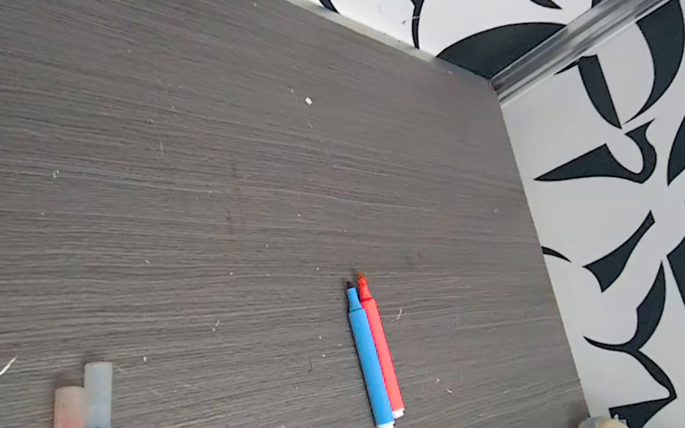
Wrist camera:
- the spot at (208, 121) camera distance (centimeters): 47.3
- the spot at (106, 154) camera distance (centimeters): 39.5
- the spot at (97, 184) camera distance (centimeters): 38.3
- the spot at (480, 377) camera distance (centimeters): 59.5
